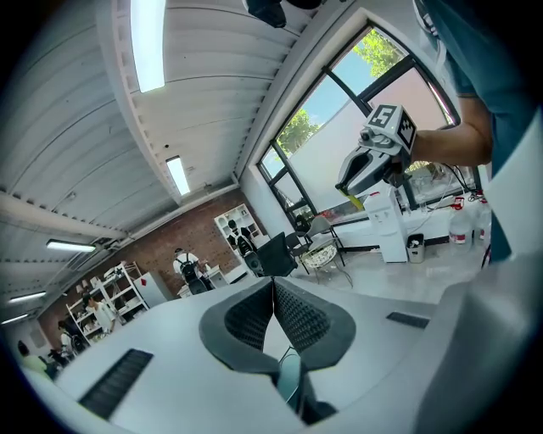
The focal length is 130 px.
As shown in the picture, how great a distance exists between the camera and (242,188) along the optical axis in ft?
15.31

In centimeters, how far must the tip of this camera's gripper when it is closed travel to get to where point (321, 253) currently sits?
202.8

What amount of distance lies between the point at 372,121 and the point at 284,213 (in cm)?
373.5

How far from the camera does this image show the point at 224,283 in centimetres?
338.7

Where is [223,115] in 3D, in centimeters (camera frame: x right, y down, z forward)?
(-84.5, -171.1, 185.3)

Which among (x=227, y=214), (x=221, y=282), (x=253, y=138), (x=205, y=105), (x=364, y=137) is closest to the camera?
(x=364, y=137)

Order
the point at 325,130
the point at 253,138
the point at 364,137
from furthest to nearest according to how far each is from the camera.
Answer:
the point at 253,138 > the point at 325,130 > the point at 364,137

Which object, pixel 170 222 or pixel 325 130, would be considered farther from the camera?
pixel 170 222

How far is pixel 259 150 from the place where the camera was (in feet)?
10.29

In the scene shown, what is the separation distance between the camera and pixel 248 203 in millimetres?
4728

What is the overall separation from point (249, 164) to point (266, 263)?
292.5 centimetres

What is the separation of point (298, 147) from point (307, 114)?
71.2 centimetres

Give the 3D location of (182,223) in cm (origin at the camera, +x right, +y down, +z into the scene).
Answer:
(-282.0, 34.1, 358.1)

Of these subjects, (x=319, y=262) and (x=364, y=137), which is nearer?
(x=364, y=137)

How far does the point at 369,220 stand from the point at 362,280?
3.621ft

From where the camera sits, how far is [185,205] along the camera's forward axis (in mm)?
3341

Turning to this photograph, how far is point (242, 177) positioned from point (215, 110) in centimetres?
265.9

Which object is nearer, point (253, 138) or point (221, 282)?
point (253, 138)

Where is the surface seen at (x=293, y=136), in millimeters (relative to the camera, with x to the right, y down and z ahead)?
(485, -1669, 2511)

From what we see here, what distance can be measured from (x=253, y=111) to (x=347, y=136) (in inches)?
71.81

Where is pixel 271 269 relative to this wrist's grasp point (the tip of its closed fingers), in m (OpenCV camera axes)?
(-0.003, 0.827, 1.747)

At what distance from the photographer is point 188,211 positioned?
372.9cm

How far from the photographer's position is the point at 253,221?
4498mm

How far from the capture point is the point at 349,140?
5.711 feet

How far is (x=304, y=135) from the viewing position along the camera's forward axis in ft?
7.66

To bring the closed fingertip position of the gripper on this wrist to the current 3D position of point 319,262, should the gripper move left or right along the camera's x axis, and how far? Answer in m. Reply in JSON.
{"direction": "right", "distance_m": 0.665}

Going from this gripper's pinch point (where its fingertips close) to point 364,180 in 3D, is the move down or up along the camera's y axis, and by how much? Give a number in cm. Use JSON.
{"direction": "up", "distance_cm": 11.2}
